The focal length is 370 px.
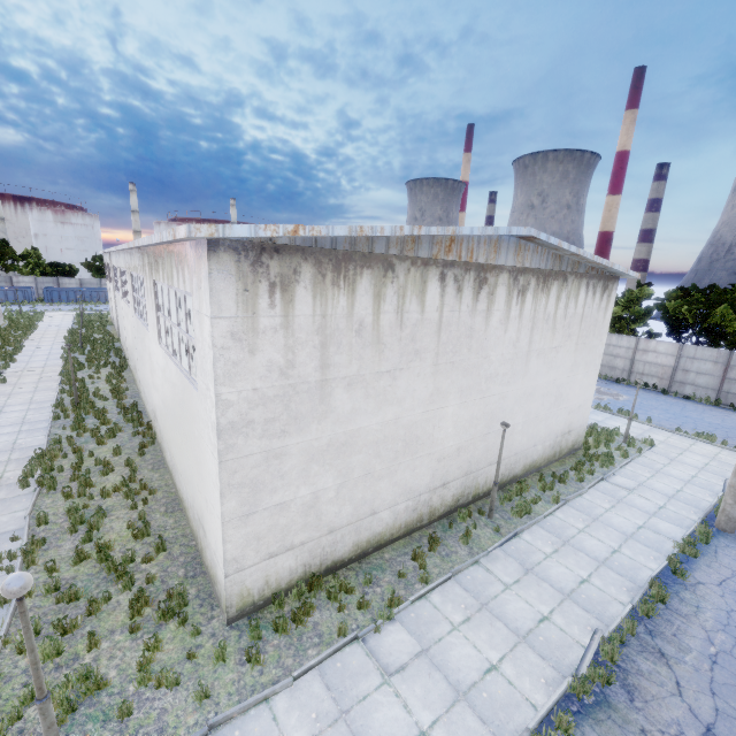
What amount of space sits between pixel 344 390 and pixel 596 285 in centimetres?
1186

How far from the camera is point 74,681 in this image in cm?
680

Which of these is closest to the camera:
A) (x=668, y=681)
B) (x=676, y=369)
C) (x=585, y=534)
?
(x=668, y=681)

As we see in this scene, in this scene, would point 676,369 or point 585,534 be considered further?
point 676,369

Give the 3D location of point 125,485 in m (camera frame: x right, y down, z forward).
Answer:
(-7.84, 3.82, 11.91)

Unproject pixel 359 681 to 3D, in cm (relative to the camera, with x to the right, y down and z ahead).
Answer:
(-17, 602, 707)

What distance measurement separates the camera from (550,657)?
773 cm

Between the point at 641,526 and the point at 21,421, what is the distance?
25733mm

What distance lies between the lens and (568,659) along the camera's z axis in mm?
7707

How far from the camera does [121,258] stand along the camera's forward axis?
70.5 feet

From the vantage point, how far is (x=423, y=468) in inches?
423

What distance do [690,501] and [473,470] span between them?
343 inches

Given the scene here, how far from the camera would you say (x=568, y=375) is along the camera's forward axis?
14.9 metres

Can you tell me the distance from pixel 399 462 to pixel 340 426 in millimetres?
2463

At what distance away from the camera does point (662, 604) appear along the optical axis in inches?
361

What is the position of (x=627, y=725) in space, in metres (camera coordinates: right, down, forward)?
(4.66, 6.42, 6.61)

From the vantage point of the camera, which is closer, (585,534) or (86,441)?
(585,534)

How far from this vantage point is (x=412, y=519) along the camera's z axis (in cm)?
1098

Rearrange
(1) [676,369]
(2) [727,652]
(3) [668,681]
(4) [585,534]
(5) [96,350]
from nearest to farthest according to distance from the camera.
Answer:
(3) [668,681] → (2) [727,652] → (4) [585,534] → (1) [676,369] → (5) [96,350]

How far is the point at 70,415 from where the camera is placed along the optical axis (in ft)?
59.0

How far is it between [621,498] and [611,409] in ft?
35.7

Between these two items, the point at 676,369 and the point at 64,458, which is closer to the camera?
the point at 64,458

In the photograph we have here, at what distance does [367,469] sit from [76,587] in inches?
278
